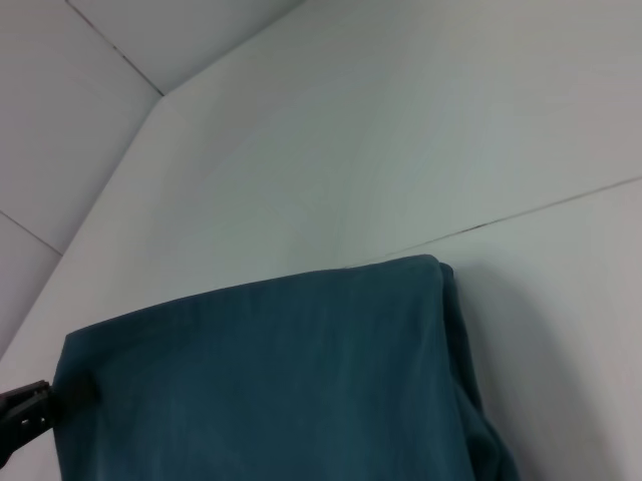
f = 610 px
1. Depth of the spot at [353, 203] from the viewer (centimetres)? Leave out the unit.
50.7
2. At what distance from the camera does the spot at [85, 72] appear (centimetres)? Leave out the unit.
107.6
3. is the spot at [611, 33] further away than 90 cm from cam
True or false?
false
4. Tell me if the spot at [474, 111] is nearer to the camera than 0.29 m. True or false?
false
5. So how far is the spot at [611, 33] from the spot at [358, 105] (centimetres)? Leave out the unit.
25.2
